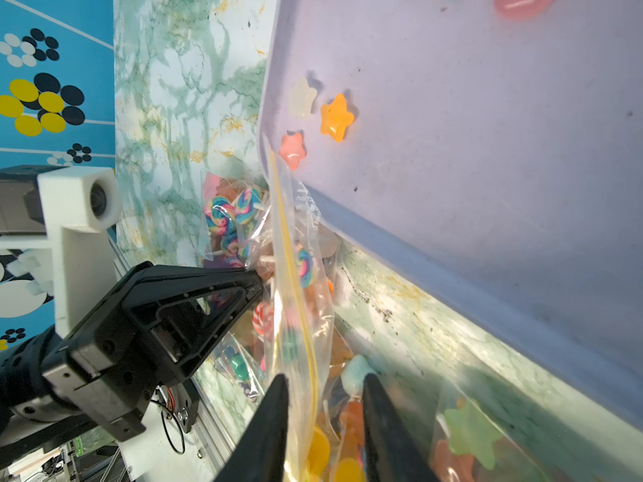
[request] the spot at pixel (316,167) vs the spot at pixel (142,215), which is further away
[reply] spot at pixel (142,215)
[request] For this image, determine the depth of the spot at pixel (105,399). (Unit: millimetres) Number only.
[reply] 148
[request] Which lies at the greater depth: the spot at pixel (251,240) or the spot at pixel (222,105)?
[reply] spot at pixel (222,105)
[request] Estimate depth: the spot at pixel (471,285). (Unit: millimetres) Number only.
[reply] 118
